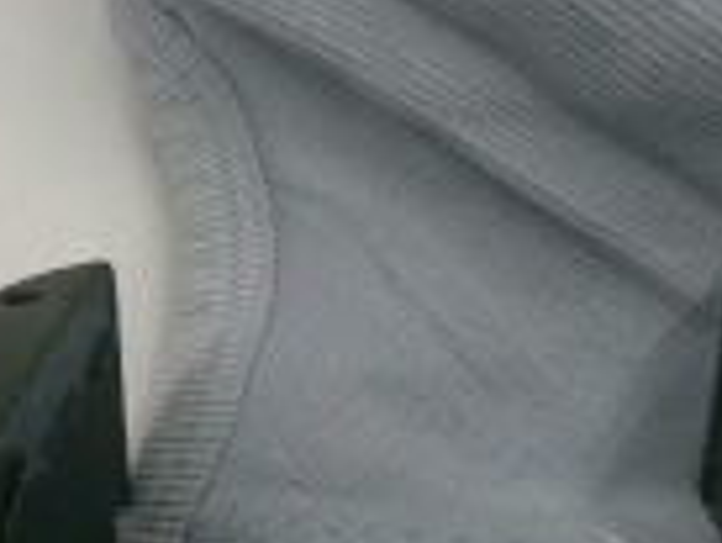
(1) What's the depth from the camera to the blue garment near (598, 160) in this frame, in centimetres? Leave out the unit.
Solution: 10.6
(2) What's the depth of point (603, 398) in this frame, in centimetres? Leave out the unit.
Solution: 10.4
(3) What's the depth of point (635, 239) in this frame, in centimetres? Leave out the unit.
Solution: 10.7
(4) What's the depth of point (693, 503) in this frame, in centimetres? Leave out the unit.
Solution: 10.2
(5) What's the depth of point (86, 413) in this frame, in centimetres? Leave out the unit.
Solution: 8.8
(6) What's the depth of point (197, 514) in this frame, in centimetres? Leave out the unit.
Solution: 9.7
